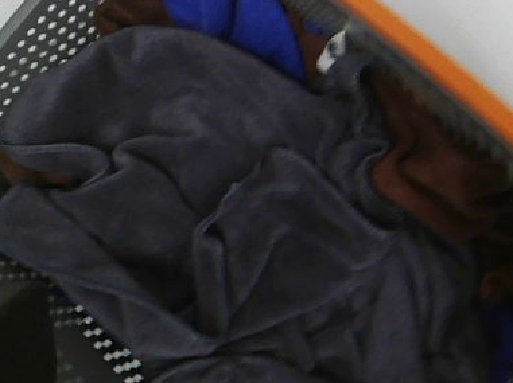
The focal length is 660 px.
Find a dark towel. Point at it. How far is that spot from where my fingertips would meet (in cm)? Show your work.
Where the fingertips would meet: pixel (313, 325), depth ≈ 12.1 cm
Dark towel: pixel (303, 328), depth ≈ 41.5 cm
Ahead = object depth − fingertip depth = 41.5 − 12.1 = 29.4 cm
Right of the fingertips ≈ -0.6 cm
Down from the fingertips ≈ 7.9 cm
Distance = √(ahead² + right² + down²) = √(29.4² + (-0.6)² + 7.9²) = 30.4 cm
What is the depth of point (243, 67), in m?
0.405
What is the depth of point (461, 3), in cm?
47.5
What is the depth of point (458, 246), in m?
0.374
